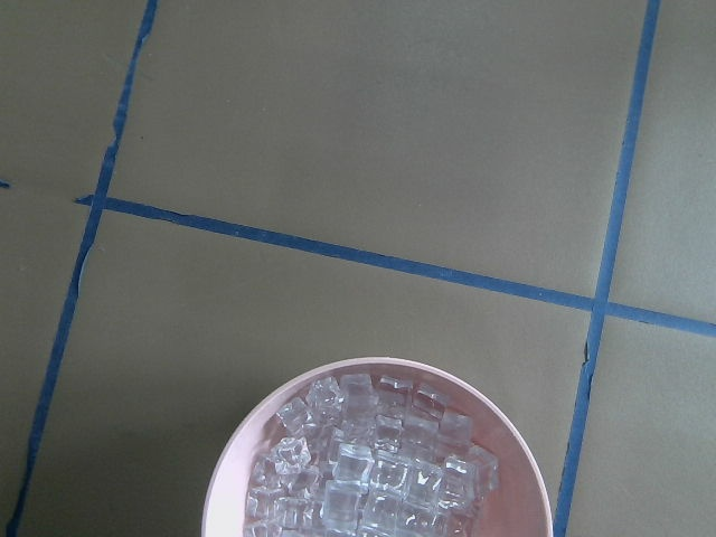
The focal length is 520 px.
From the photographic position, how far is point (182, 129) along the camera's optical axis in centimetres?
41.9

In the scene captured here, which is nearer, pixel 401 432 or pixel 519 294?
pixel 401 432

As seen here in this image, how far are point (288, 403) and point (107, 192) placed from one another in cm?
22.6

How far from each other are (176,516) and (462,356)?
0.251 m

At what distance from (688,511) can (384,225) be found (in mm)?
320

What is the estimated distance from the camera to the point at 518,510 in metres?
0.327

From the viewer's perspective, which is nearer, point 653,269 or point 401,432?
point 401,432

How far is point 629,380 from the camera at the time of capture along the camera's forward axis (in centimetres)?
40.0

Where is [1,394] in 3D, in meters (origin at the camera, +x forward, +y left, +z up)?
(0.404, 0.280, -0.100)

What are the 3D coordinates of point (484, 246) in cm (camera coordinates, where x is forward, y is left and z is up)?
(40.9, -9.9, 1.6)

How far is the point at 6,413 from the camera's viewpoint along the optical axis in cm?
40.2

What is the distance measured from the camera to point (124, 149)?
0.418 m

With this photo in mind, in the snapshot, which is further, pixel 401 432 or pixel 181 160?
pixel 181 160

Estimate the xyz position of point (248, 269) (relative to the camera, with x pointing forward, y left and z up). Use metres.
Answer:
(0.410, 0.088, -0.002)

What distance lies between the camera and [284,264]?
1.344 ft

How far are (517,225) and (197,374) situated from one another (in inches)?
10.91

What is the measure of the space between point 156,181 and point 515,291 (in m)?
0.299

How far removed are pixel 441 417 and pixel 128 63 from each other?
0.372m

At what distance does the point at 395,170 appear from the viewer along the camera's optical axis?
415 millimetres

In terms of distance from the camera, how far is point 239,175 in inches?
16.38

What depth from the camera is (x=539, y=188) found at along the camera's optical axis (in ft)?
1.351
